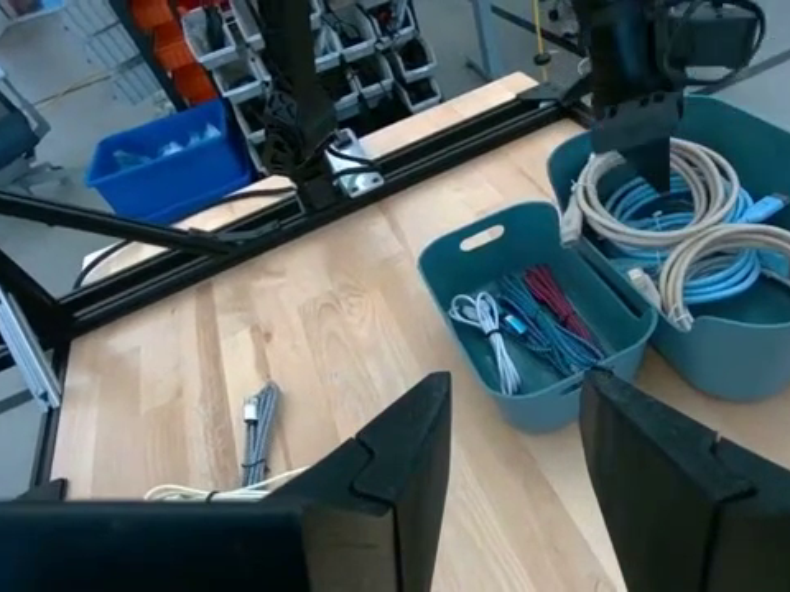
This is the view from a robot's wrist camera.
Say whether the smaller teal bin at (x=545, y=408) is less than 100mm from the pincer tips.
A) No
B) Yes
A
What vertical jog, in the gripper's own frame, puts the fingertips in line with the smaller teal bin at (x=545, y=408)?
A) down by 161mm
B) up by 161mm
A
